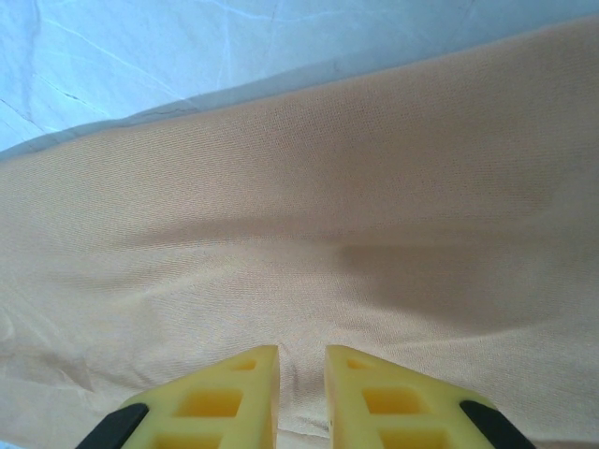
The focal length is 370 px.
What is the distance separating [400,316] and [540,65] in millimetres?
69

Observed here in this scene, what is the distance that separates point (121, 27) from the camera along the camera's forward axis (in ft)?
0.32

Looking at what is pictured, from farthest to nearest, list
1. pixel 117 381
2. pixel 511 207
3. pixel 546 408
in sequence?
pixel 117 381 → pixel 546 408 → pixel 511 207

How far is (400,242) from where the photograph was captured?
9.4cm

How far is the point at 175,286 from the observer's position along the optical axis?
0.14 meters

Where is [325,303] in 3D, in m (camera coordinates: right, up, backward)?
(0.009, -0.024, -0.113)

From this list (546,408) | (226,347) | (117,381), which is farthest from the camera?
(117,381)

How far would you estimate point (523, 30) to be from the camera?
67 mm

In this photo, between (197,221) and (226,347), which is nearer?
(197,221)

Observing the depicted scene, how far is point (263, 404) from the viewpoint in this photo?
6.4 centimetres

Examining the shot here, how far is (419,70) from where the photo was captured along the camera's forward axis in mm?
75

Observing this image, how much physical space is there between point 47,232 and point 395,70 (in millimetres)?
151

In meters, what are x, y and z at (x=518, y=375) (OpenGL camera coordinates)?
(0.061, -0.041, -0.100)

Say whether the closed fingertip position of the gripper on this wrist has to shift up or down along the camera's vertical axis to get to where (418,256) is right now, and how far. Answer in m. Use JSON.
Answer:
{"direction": "up", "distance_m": 0.027}

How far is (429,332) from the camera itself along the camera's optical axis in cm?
10.4

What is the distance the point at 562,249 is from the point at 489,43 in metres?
0.05

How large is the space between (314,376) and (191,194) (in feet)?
0.25

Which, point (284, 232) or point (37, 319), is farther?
point (37, 319)

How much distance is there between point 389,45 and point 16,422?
382 millimetres

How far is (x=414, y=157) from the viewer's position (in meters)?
0.08

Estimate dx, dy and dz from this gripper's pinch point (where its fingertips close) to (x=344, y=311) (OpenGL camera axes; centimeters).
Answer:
(1.4, 0.9, -1.8)

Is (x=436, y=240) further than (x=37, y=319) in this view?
No

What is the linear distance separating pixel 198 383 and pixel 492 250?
0.07 metres

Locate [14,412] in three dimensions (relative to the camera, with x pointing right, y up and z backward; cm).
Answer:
(-21.8, -14.5, -28.3)

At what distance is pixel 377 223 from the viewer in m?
0.10

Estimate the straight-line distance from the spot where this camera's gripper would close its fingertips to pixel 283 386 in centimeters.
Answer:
5.3

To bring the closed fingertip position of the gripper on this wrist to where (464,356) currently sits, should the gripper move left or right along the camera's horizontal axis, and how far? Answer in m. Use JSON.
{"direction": "right", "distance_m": 0.046}
